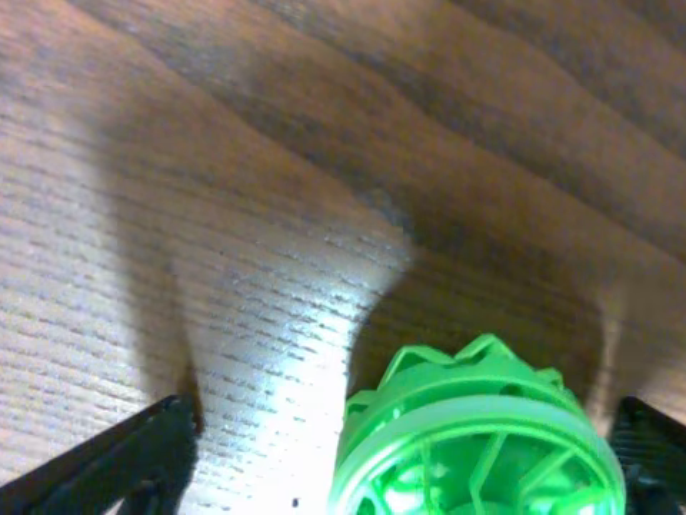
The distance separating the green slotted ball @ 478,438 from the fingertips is 0.027 m.
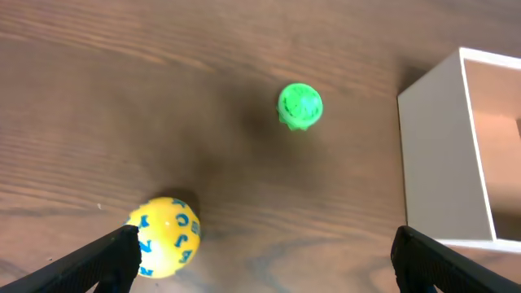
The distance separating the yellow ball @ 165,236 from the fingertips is 0.135 m.
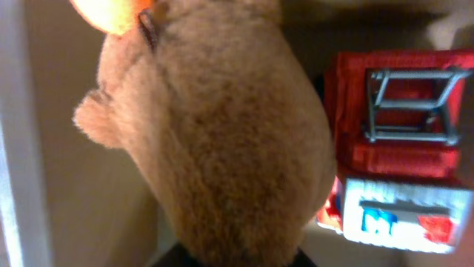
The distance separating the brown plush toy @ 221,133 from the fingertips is 0.043 m.
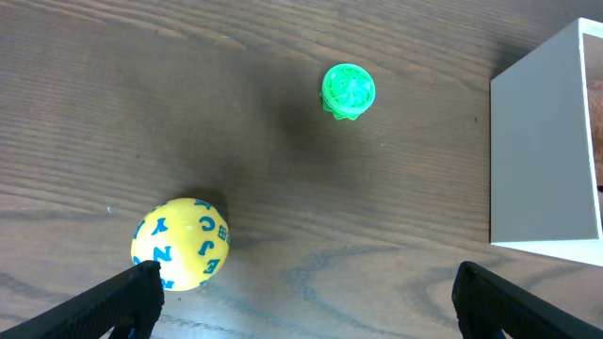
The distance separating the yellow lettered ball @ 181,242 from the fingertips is 0.128 m.
